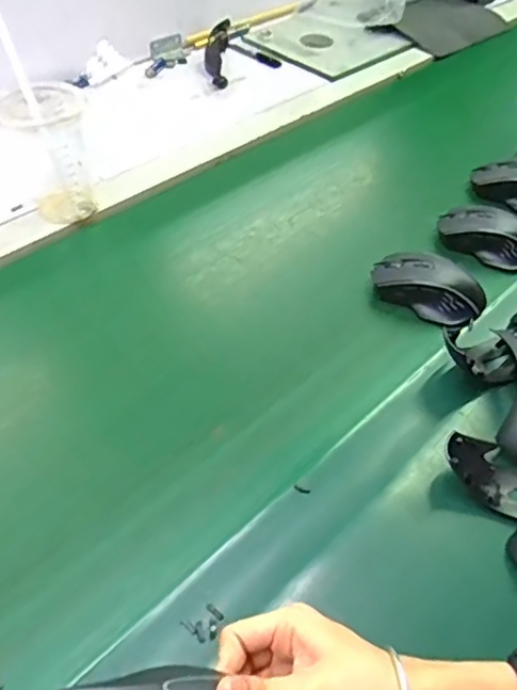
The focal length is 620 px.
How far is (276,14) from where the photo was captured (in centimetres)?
111.3

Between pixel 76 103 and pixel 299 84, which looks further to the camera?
pixel 299 84

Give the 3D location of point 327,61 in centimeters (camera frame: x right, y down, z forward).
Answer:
(11.7, -46.2, 102.5)

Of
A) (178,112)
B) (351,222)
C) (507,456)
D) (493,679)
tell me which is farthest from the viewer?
(178,112)

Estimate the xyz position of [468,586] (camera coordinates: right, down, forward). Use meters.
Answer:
(0.153, 0.176, 0.425)

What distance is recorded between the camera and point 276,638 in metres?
0.35

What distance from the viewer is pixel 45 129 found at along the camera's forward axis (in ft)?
2.17

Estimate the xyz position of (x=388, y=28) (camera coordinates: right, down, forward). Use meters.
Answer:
(0.225, -0.539, 1.062)

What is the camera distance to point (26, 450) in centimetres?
51.0

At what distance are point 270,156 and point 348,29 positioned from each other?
16.96 inches

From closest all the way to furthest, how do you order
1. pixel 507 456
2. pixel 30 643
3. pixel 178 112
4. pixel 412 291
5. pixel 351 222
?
pixel 30 643 < pixel 507 456 < pixel 412 291 < pixel 351 222 < pixel 178 112

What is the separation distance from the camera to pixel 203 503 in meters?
0.50

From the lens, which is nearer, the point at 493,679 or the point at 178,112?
the point at 493,679

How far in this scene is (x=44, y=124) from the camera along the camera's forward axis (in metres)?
0.66

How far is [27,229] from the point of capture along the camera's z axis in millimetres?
703

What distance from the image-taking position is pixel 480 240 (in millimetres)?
668

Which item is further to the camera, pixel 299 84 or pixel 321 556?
pixel 299 84

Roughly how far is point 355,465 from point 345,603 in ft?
0.36

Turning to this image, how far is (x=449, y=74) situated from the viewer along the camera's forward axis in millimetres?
1094

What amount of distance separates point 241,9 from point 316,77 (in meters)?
0.24

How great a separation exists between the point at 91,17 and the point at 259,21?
30.9 centimetres

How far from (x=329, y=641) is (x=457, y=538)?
0.16 meters

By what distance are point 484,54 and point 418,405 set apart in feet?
3.01
